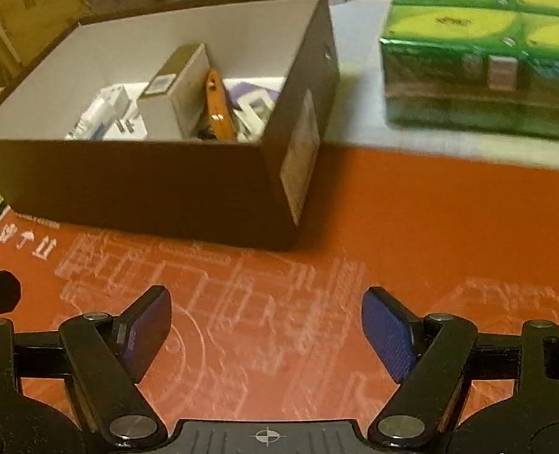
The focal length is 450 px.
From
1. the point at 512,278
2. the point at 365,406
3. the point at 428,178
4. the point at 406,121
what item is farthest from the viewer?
the point at 406,121

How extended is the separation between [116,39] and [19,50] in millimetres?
1018

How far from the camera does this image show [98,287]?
1.265 ft

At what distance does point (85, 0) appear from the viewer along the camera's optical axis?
1.07 meters

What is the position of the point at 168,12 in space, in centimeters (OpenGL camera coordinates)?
(-13.1, 25.1, -48.7)

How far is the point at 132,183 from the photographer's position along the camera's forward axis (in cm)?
35.3

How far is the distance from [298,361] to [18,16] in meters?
1.40

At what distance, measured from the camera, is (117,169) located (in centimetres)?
34.2

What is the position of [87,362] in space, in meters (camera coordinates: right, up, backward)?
(-0.034, -0.025, -0.076)

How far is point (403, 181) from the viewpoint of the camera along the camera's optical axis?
1.300 feet

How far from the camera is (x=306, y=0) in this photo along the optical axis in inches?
17.13

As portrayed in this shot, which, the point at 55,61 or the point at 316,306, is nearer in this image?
the point at 316,306

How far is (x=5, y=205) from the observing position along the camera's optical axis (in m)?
0.76

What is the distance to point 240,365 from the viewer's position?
318 millimetres

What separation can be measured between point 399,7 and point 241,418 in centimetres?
39.3

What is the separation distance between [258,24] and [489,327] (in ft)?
1.27

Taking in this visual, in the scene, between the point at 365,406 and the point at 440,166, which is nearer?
the point at 365,406

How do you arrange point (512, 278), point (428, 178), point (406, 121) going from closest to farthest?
point (512, 278), point (428, 178), point (406, 121)

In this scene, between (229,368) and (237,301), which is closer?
(229,368)

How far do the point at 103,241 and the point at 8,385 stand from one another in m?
0.38

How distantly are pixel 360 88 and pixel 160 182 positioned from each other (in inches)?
10.38

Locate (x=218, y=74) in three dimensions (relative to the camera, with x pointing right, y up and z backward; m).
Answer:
(-0.070, 0.173, -0.499)

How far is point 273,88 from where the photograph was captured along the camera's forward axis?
0.52 m
